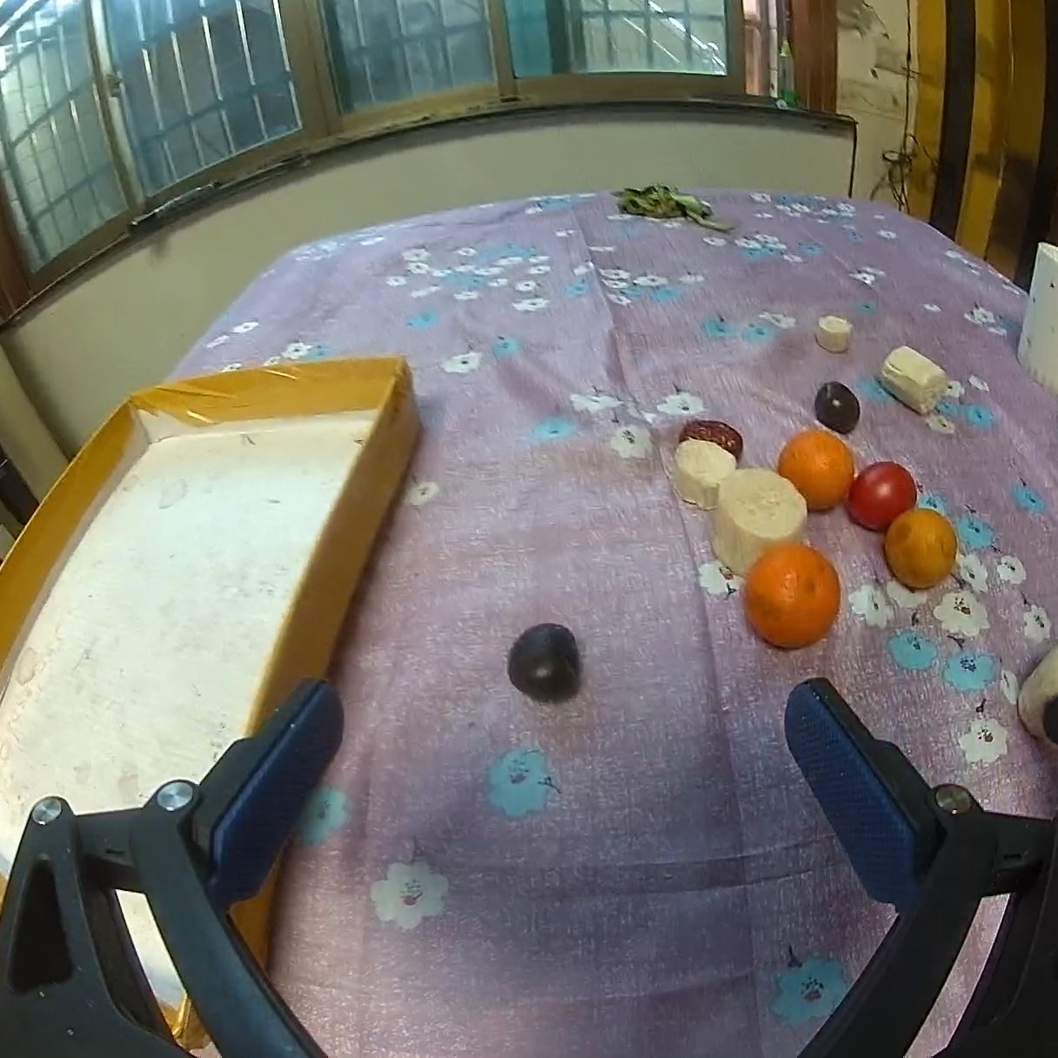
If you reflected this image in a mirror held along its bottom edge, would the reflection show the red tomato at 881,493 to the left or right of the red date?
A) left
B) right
B
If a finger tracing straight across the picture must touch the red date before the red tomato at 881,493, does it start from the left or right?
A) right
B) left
B
